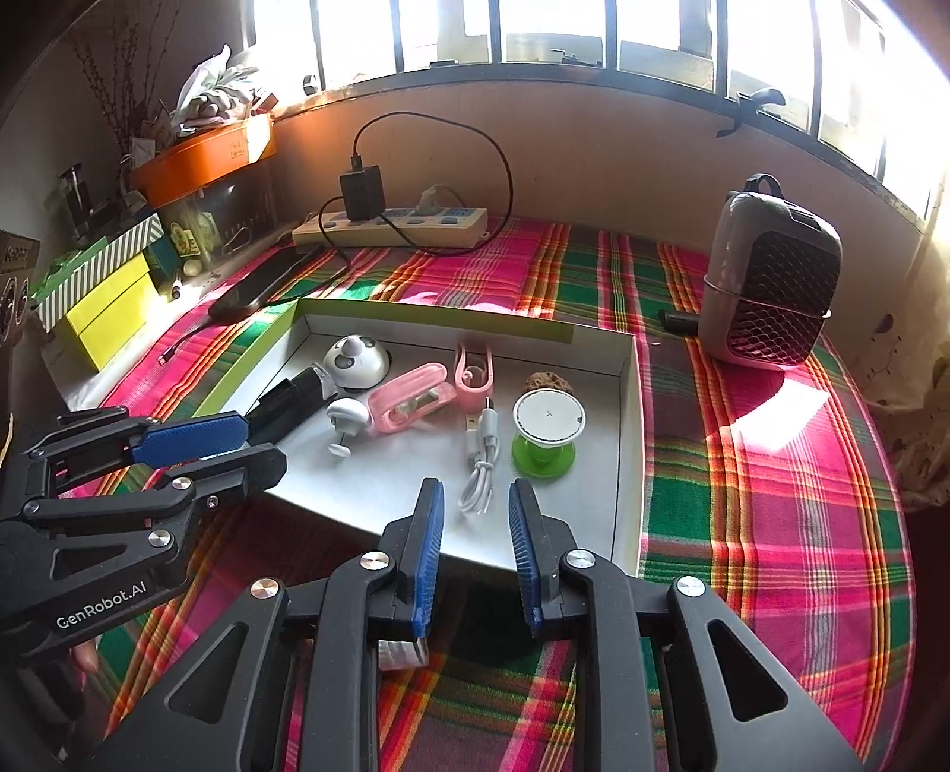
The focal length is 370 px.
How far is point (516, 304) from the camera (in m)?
0.29
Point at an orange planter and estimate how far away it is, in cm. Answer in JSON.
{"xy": [229, 146], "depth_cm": 33.7}
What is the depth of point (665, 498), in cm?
16.6
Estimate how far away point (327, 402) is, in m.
0.22
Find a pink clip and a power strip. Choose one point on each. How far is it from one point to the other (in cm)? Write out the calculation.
Pink clip: pixel (417, 392), depth ≈ 19.2 cm
Power strip: pixel (460, 226), depth ≈ 36.2 cm
Offset across the image ≈ 18.2 cm
Depth offset = 36.2 − 19.2 = 17.0 cm
Total distance = √(offset across the image² + depth offset²) = √(18.2² + 17.0²) = 24.9 cm
